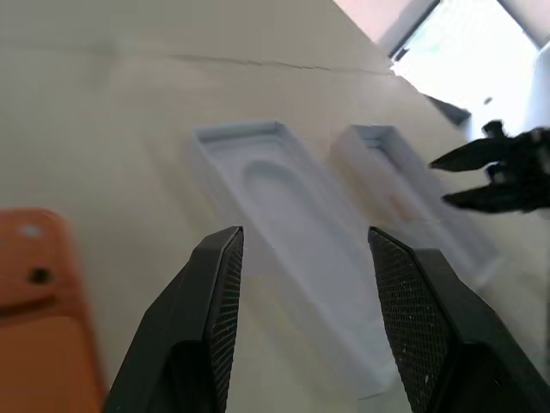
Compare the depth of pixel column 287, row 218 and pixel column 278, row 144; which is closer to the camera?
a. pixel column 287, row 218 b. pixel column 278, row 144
a
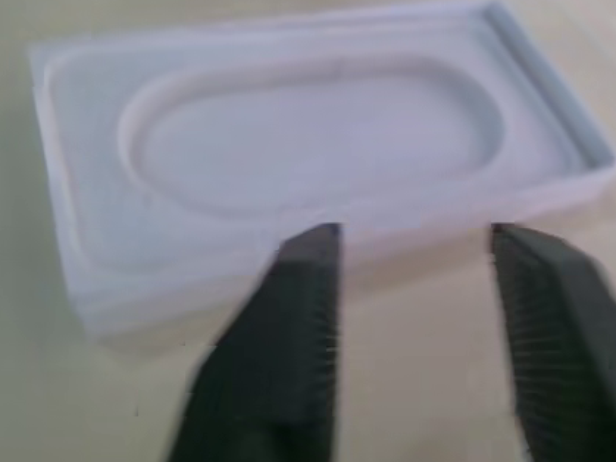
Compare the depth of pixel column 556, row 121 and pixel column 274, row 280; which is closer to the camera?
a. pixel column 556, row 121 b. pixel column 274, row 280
b
